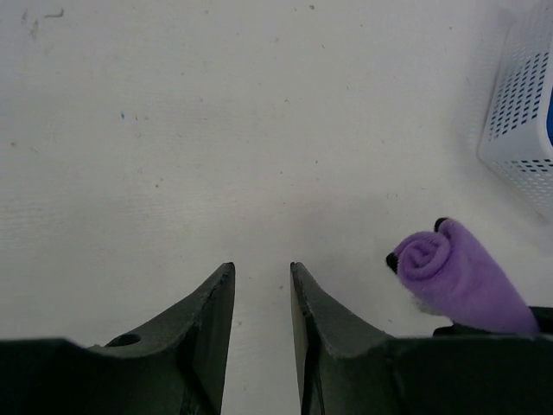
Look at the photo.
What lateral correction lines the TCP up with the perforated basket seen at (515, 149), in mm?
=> To be in line with the perforated basket seen at (515, 149), the fingertips should slide 302 millimetres right.
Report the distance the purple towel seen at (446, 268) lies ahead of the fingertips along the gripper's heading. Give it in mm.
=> For the fingertips to be even with the purple towel seen at (446, 268), the arm must advance 37 millimetres.
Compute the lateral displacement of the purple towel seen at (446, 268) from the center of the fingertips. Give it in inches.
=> To line the gripper up with the purple towel seen at (446, 268), it needs to move 4.6 inches right.
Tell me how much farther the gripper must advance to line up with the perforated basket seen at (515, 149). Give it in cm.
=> Ignoring sideways offset, the perforated basket seen at (515, 149) is ahead of the fingertips along the gripper's pointing direction by 25.2 centimetres.
